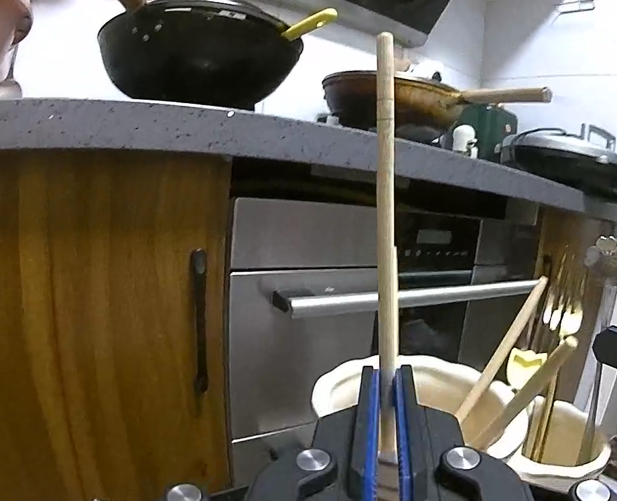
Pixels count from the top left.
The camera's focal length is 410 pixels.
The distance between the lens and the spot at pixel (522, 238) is 67.6 cm.
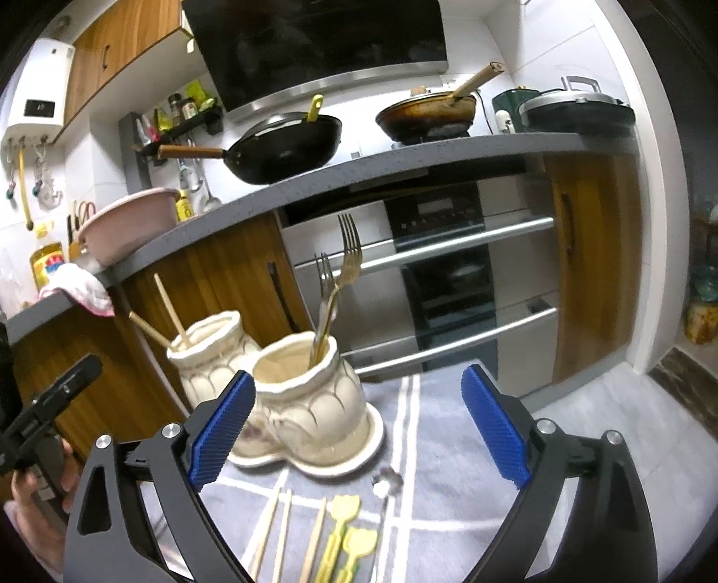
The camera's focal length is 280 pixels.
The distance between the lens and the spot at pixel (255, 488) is 21.7 cm.
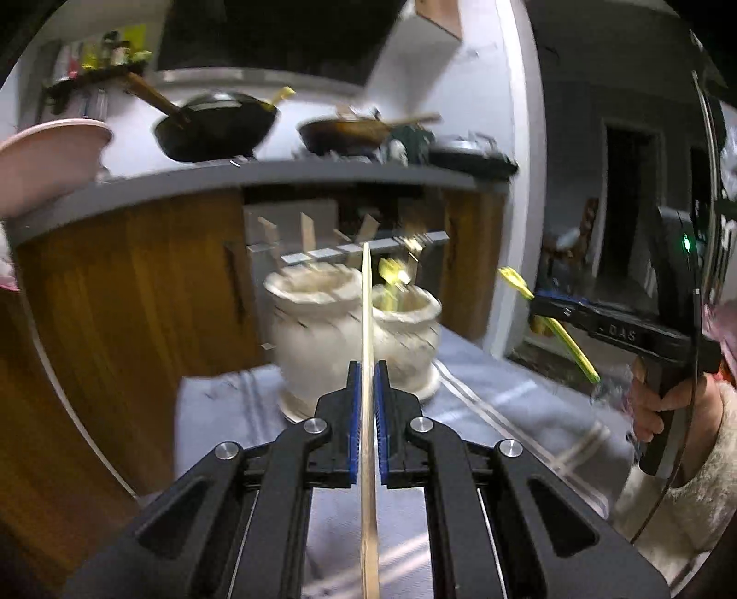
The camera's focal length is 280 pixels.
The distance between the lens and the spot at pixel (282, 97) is 52.0 cm.
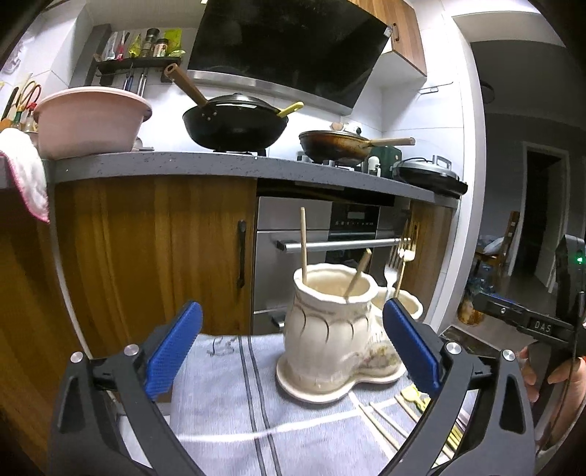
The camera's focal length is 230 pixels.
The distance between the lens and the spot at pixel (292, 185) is 57.7 cm.
